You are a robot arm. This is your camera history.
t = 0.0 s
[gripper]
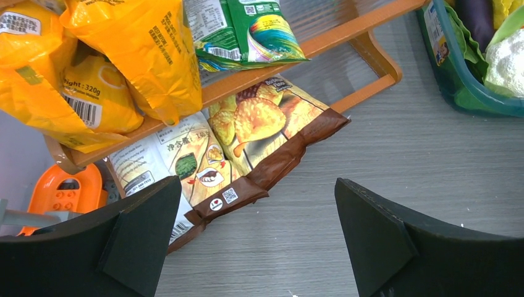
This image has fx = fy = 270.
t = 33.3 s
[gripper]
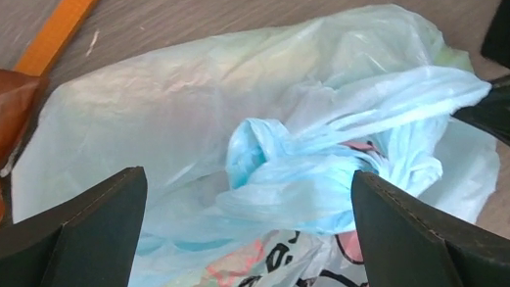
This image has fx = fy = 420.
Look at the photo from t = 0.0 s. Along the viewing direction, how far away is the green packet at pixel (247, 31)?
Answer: 291 mm
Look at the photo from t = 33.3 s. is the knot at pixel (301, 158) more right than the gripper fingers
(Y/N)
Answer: Y
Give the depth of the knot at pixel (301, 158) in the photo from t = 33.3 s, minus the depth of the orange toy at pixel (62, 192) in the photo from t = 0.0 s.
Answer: -171 mm
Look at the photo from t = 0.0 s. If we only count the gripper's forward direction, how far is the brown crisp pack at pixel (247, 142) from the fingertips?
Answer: 159 mm
